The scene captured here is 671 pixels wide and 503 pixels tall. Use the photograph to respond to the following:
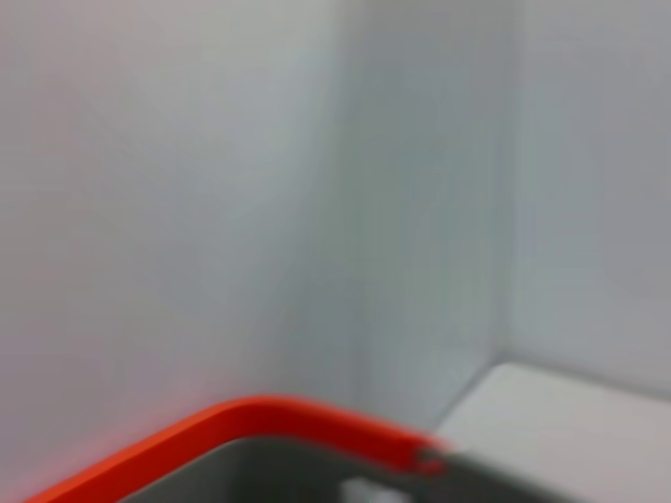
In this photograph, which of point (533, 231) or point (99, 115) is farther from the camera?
point (533, 231)

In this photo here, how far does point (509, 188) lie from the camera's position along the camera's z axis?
797mm

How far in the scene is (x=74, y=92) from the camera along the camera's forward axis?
0.971 ft

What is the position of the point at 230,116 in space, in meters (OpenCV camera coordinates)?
(-0.058, -0.082, 0.377)

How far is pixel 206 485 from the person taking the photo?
0.38 metres

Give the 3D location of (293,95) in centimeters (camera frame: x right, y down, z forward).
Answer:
(-2.3, -10.6, 42.2)

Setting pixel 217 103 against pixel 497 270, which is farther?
pixel 497 270

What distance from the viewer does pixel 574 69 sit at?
74.2 cm

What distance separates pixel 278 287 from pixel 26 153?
19.5cm

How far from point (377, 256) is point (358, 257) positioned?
3.3cm

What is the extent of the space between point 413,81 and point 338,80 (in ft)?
0.38

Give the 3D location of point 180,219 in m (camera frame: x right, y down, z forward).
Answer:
(-0.083, -0.021, 0.358)

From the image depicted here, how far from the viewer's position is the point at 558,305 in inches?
32.71

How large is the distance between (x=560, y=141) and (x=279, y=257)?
0.48 meters

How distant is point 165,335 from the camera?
0.36 meters

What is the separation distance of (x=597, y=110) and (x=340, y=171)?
0.41 m

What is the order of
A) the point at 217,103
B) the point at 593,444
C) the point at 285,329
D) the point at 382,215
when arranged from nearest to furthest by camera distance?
the point at 217,103 → the point at 285,329 → the point at 382,215 → the point at 593,444

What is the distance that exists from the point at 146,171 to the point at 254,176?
8.4cm

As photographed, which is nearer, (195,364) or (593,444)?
(195,364)

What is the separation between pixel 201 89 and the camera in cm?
35.7

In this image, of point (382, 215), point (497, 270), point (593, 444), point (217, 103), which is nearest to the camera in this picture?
point (217, 103)

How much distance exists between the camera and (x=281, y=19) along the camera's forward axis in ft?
1.32

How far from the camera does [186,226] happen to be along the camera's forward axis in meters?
0.36
